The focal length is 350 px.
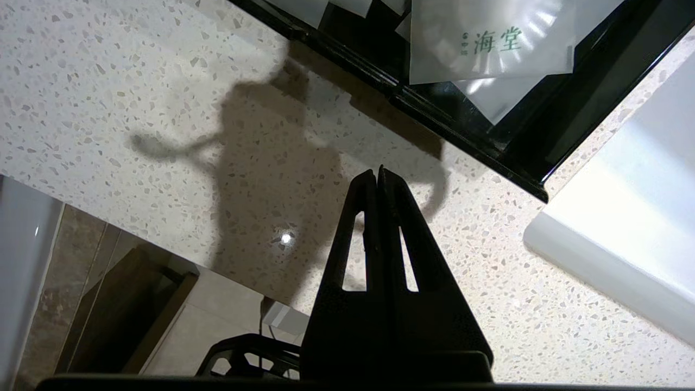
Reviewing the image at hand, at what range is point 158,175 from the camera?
0.717 ft

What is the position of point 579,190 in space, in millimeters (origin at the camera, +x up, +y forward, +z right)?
(7, 222, 147)

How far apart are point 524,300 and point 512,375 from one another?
8.0 cm

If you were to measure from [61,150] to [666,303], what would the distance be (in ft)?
1.404

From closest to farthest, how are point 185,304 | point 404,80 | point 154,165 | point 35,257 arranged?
1. point 404,80
2. point 154,165
3. point 35,257
4. point 185,304

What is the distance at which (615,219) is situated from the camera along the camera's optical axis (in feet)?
0.759

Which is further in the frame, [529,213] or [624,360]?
[624,360]

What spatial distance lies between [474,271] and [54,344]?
82.3 centimetres

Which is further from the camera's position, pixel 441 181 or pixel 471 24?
pixel 441 181

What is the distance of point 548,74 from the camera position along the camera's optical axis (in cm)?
15.1

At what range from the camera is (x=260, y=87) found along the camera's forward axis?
196 mm

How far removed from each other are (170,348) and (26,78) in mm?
1470

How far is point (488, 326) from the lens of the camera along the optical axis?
0.276m

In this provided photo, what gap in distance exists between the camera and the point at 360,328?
73 mm

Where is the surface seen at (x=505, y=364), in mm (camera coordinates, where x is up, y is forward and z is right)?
(-136, 292, 131)

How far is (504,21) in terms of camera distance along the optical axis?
0.142 metres

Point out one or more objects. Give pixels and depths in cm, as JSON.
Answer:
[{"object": "bench", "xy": [162, 108], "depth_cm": 20.1}, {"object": "packets", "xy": [488, 44], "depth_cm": 14.6}]

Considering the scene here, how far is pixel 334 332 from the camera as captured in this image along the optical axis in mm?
72
